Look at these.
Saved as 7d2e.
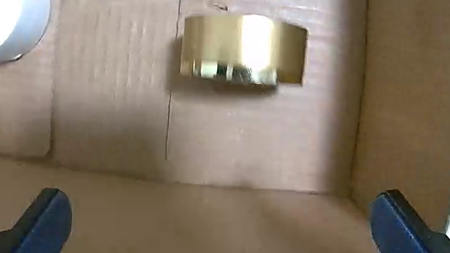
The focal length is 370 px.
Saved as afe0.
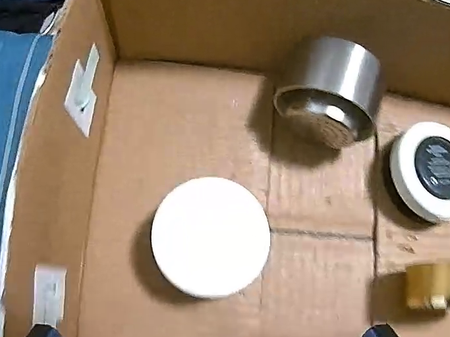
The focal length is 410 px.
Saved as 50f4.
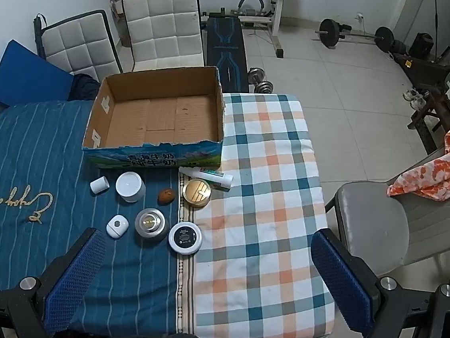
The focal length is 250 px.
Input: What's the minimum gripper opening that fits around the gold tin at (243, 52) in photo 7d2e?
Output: A grasp on the gold tin at (243, 52) in photo 7d2e requires a jaw opening of about 3.3 centimeters.
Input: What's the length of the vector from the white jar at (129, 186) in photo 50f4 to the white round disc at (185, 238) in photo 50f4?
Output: Measured in 3D, the distance from the white jar at (129, 186) in photo 50f4 to the white round disc at (185, 238) in photo 50f4 is 18.0 centimeters.
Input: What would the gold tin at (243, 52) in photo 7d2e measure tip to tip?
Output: The longest measurement of the gold tin at (243, 52) in photo 7d2e is around 6.2 centimeters.
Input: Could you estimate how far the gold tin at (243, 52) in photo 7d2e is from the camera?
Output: Along the camera's viewing axis, the gold tin at (243, 52) in photo 7d2e is 16.8 centimeters out.
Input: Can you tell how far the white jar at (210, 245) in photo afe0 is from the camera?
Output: As far as I can tell, the white jar at (210, 245) in photo afe0 is 22.2 centimeters from the camera.
